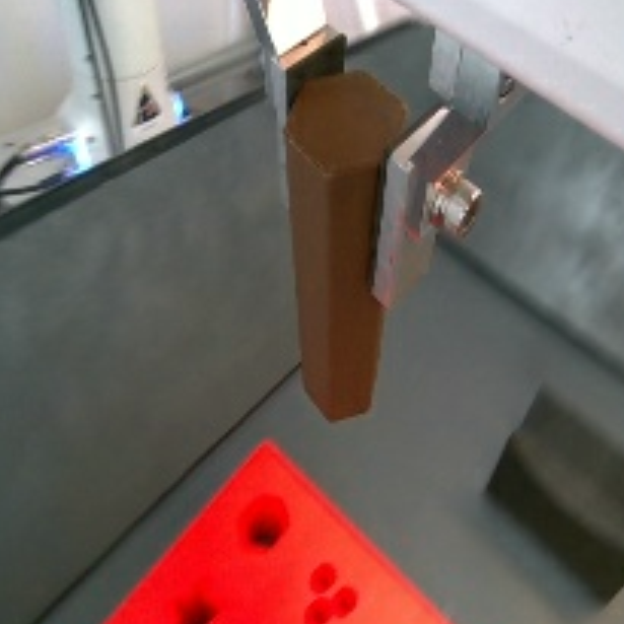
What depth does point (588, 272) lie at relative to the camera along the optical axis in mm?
574

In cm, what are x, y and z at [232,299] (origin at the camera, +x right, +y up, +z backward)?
(-7.9, 0.9, -48.1)

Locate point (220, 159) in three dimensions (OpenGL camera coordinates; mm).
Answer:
(-92, 115, -484)

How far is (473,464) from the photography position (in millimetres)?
473

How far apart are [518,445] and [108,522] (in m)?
0.354

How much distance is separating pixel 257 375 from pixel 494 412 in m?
0.257

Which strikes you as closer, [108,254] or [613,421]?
[108,254]

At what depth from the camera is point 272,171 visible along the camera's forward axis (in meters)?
0.518

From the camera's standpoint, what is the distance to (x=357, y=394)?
17.7 centimetres

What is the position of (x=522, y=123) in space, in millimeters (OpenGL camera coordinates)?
(281, 189, -633)

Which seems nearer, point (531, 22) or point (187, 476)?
point (531, 22)

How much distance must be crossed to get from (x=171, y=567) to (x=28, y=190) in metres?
0.451

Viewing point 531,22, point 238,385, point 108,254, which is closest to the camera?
point 531,22

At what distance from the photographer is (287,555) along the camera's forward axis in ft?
1.180

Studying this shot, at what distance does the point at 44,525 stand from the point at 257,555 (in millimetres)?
171

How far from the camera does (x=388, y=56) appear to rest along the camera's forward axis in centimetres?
63.1

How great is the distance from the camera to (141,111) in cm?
59.0

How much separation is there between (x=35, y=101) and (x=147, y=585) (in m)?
0.735

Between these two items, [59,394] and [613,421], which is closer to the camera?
[59,394]

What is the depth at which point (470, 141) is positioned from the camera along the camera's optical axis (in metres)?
0.104

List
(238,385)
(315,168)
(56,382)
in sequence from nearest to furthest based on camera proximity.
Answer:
(315,168)
(56,382)
(238,385)

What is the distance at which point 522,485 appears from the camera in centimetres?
41.6

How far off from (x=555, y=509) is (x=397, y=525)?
13.6 cm
